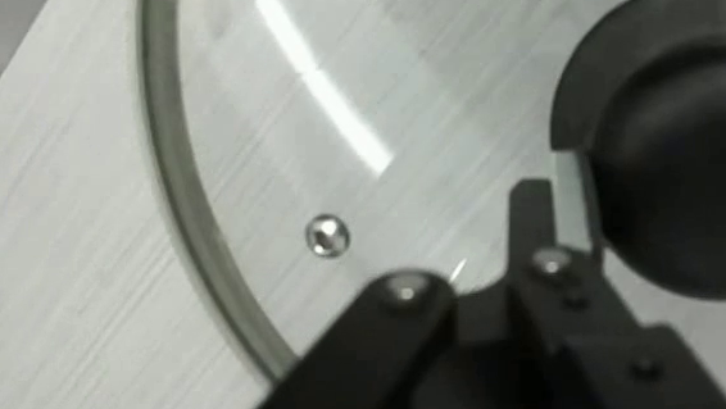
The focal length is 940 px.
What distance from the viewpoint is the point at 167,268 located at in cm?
36.5

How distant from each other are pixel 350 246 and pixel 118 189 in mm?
85

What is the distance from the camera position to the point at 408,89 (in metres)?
0.305

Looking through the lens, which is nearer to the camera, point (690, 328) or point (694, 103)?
point (694, 103)

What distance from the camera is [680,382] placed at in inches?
3.68

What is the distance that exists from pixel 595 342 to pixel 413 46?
0.207 metres

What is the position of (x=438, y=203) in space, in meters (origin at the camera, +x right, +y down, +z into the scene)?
(0.025, 0.000, 0.319)

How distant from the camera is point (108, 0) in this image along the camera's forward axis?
32.3cm

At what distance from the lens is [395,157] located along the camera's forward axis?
1.037ft

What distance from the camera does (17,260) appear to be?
15.00 inches

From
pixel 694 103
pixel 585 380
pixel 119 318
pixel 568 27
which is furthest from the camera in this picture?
pixel 119 318

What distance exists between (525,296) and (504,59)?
18.2 centimetres

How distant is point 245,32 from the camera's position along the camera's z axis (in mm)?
314

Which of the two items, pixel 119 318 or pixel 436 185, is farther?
pixel 119 318

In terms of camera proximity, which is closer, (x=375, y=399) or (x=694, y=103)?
(x=375, y=399)

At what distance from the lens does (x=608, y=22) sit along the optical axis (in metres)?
0.172

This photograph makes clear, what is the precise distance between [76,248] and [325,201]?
0.324 ft

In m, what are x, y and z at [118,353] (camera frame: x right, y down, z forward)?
(-0.090, 0.055, 0.388)

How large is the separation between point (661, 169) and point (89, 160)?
9.66 inches

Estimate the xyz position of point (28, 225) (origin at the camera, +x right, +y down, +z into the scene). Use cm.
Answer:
(-11.8, 0.6, 37.2)

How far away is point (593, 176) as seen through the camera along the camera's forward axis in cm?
16.0

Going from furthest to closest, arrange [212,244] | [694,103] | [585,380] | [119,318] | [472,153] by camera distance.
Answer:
[119,318] > [472,153] > [212,244] > [694,103] > [585,380]

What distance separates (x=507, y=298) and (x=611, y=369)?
1.20 inches
